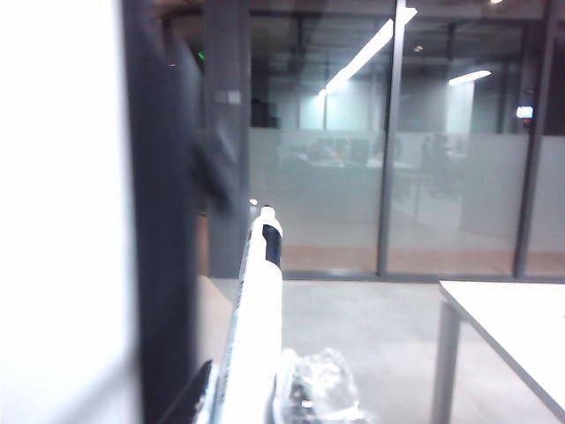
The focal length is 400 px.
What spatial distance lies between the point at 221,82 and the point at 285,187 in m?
0.899

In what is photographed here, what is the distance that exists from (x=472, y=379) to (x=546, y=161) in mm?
1868

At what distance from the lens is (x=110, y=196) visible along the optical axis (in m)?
0.208

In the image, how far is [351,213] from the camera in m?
3.076

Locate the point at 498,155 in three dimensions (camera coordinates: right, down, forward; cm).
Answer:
(157.4, -41.6, 301.4)

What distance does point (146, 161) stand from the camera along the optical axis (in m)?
0.201

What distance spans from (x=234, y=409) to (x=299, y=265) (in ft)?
10.077

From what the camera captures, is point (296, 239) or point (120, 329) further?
point (296, 239)

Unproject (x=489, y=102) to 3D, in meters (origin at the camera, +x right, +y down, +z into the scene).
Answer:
(1.481, -0.797, 2.960)

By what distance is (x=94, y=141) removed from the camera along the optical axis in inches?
8.02

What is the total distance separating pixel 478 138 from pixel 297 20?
1579mm

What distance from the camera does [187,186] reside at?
200mm

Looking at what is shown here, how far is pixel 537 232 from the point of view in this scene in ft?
10.020

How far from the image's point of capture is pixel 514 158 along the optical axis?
9.902 feet

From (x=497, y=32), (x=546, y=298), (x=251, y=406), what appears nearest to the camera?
(x=251, y=406)

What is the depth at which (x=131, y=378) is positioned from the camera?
230 millimetres

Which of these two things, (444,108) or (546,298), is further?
(444,108)

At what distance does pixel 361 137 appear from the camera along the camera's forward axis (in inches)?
118.43

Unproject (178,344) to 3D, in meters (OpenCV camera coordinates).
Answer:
(-0.059, 0.072, 0.218)

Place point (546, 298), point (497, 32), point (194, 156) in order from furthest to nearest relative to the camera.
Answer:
point (497, 32), point (546, 298), point (194, 156)

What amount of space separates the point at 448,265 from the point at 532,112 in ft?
4.232

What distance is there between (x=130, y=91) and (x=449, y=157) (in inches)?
122.98

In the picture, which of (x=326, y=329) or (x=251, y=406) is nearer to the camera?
(x=251, y=406)
